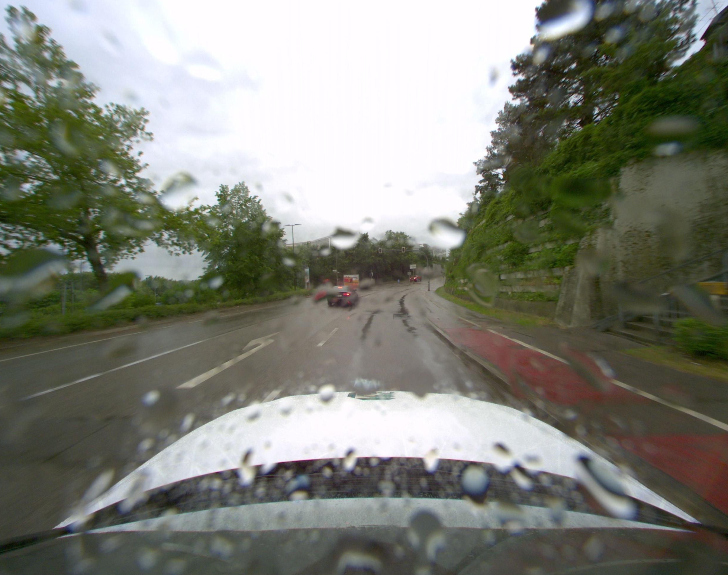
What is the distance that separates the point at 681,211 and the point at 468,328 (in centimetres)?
660

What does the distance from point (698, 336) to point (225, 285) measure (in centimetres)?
2393

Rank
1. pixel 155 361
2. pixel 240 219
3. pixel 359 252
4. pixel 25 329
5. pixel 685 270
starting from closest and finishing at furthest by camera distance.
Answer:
pixel 155 361 < pixel 685 270 < pixel 25 329 < pixel 240 219 < pixel 359 252

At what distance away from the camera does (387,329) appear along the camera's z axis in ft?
32.2

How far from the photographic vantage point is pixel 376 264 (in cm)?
7192

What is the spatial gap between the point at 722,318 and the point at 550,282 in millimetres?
5478

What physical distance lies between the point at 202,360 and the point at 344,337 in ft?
11.8

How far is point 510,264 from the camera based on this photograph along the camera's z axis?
13723mm

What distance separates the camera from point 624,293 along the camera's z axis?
808 cm

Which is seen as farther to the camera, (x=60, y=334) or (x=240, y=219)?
(x=240, y=219)

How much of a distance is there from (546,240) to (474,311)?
14.2 ft

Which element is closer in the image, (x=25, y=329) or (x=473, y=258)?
(x=25, y=329)

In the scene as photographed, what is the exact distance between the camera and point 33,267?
40.9 feet

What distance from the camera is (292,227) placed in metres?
32.2

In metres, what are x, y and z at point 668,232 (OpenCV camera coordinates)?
(8.48, -1.52, 7.88)

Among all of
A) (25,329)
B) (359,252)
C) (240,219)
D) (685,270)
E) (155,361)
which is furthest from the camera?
(359,252)

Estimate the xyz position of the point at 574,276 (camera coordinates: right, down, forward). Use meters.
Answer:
(6.46, -0.32, 8.74)

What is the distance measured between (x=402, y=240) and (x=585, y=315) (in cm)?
7063

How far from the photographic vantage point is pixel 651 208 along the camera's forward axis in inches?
318

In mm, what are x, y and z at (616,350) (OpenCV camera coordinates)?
(4814, 1188, 5445)

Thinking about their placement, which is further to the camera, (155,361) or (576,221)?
(576,221)

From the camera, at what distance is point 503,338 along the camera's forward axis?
706 centimetres

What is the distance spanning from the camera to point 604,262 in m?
8.29
